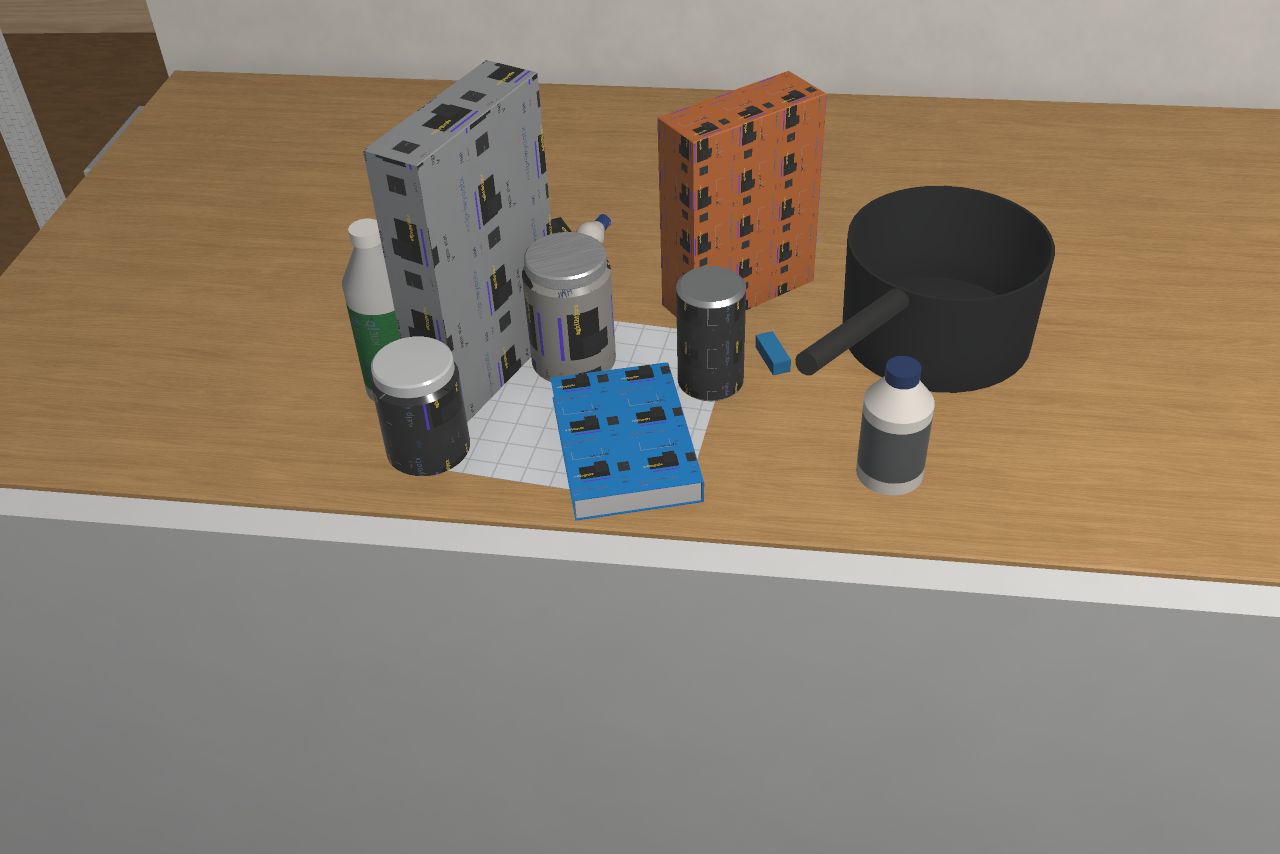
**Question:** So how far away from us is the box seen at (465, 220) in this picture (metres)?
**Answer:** 1.15 meters

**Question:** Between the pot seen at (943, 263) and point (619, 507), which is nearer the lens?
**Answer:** point (619, 507)

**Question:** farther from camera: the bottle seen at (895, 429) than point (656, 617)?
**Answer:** yes

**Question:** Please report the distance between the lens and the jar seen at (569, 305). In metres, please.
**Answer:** 1.23 meters

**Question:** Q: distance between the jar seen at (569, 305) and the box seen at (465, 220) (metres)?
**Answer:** 0.14 meters

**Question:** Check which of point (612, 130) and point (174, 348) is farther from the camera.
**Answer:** point (612, 130)

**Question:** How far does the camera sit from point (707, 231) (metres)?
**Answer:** 1.29 meters

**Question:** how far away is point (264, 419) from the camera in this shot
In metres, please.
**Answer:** 1.28 meters

